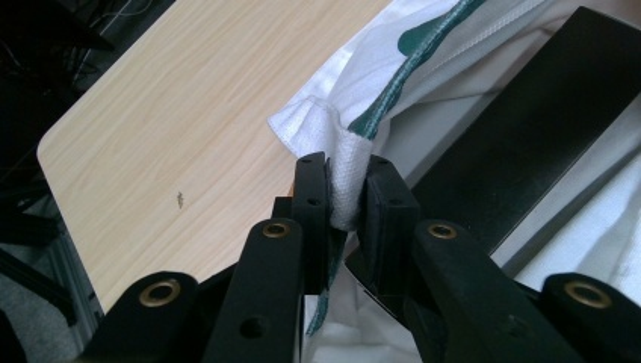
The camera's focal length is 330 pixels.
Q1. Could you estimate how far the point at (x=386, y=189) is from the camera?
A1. 9.0 cm

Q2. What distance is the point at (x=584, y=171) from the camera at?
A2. 19.5 cm

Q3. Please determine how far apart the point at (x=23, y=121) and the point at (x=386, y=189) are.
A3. 151.4 cm

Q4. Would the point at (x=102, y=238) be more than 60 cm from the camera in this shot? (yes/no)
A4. no

